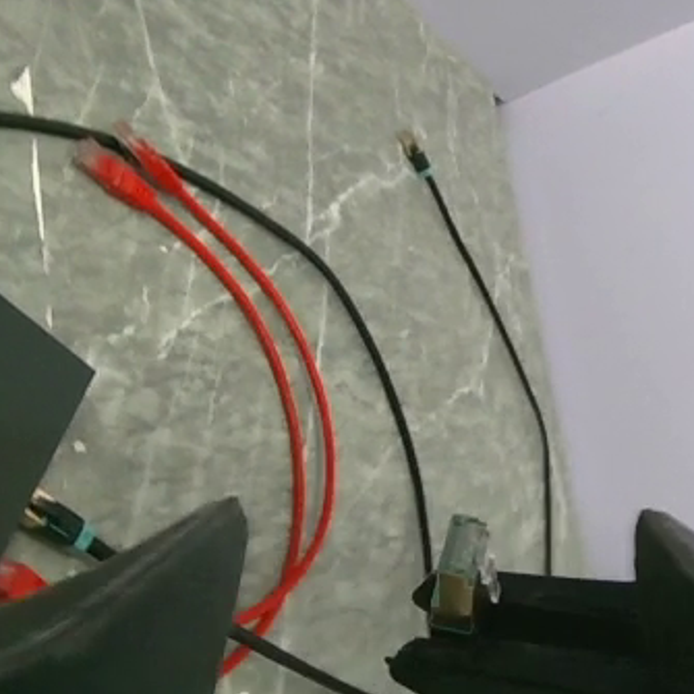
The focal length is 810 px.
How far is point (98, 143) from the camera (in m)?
0.38
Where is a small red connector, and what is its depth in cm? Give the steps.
Pixel: (121, 181)
Opposite edges: (80, 143), (153, 210)
Span in the image = √((153 − 80)² + (210 − 143)²) = 99 px
Physical span ≈ 4.4 cm
Distance = focal length × physical span ÷ span in the image = 810 × 4.4 ÷ 99 = 36.0 cm
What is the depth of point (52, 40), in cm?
37.6
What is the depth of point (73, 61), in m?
0.39
